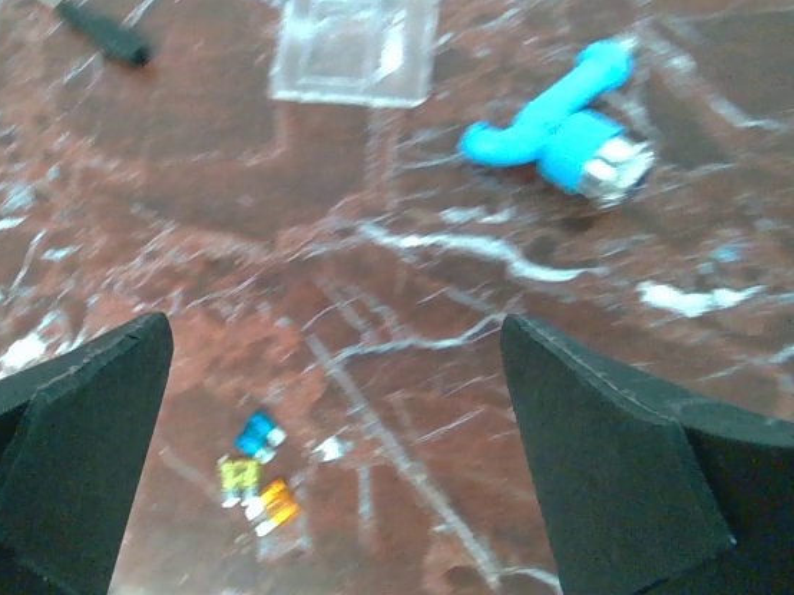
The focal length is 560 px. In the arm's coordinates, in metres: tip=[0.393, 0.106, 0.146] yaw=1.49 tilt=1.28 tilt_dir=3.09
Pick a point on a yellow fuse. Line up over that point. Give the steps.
Yellow fuse: pixel (275, 508)
Spot straight below the gripper: (352, 399)
Error right in the picture ≈ -0.035 m
Error up in the picture ≈ -0.048 m
Picture right, in the arm's axes = (cos(yaw), sin(yaw)) = (cos(1.49), sin(1.49)) = (0.081, 0.997)
Picture up, in the arm's axes = (-sin(yaw), cos(yaw)) = (-0.997, 0.081)
Move = error right · picture right + error up · picture up = -0.035 · (0.081, 0.997) + (-0.048) · (-0.997, 0.081) = (0.045, -0.039) m
Goal = tip + move = (0.393, 0.106) + (0.045, -0.039) = (0.438, 0.067) m
Length of the move = √(0.045² + (-0.039)²) = 0.060 m
Lined up to begin with (within 0.02 m)? 0.060 ≥ 0.02, so no
